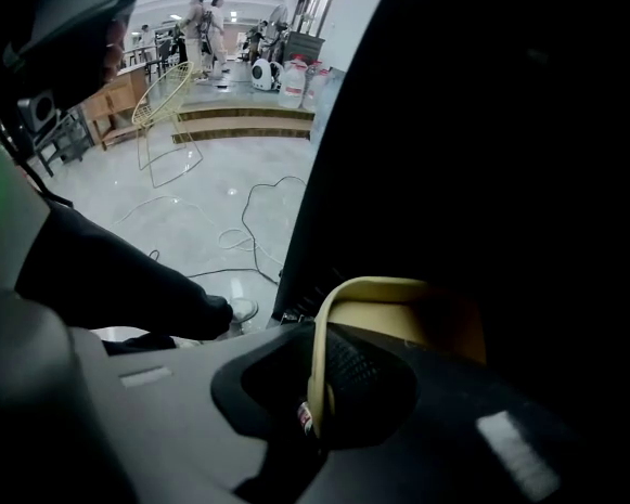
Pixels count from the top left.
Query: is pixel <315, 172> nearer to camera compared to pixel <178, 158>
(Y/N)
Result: Y.
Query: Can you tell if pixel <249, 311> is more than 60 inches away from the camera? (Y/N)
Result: N.
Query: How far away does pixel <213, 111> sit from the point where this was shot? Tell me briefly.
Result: Estimated at 47.4 inches.
